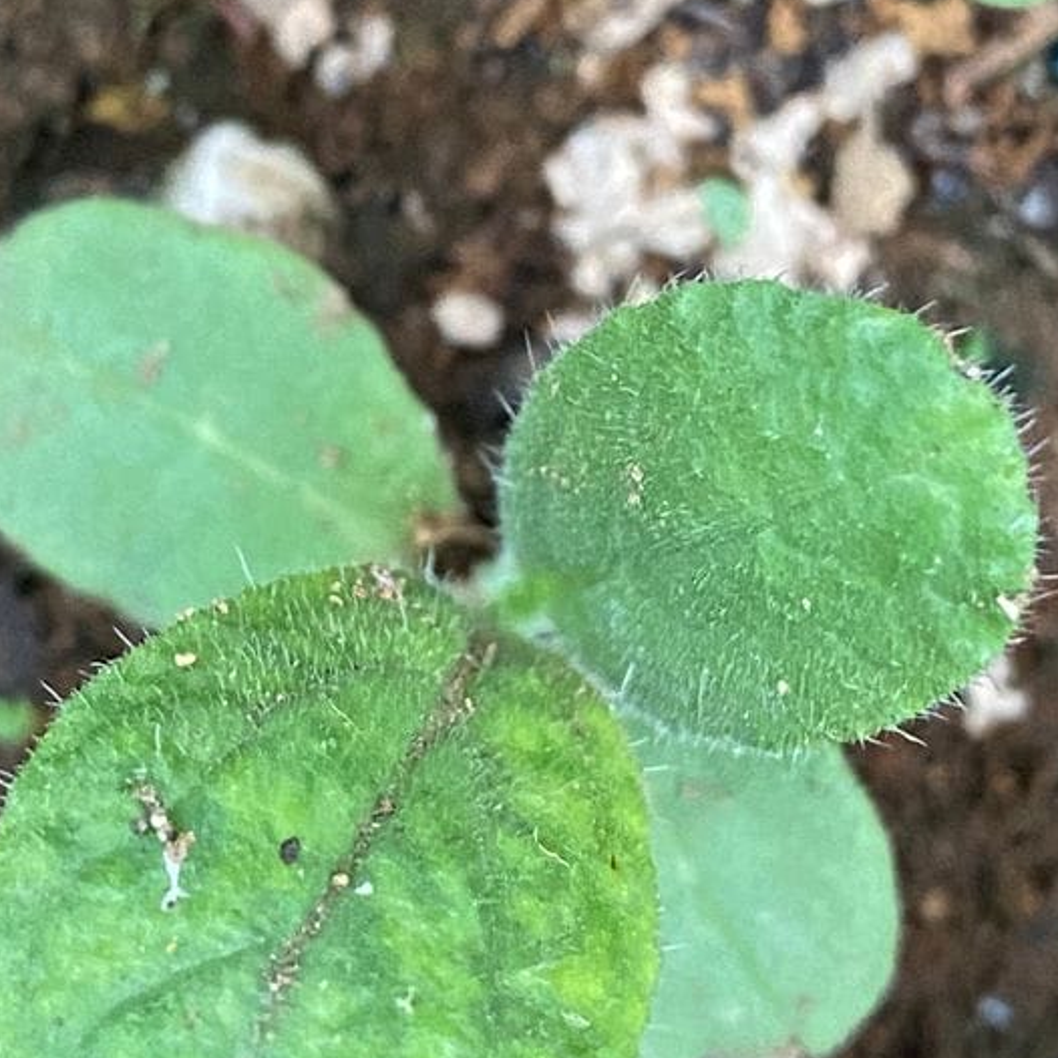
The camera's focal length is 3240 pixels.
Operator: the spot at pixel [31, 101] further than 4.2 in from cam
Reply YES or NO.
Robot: YES
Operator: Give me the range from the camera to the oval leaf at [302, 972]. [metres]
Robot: That's 0.185 m.
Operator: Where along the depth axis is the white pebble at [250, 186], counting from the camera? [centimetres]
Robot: I'd estimate 25.5 cm.
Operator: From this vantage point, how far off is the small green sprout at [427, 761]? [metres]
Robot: Looks like 0.197 m.
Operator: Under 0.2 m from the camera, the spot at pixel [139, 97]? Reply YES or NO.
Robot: NO
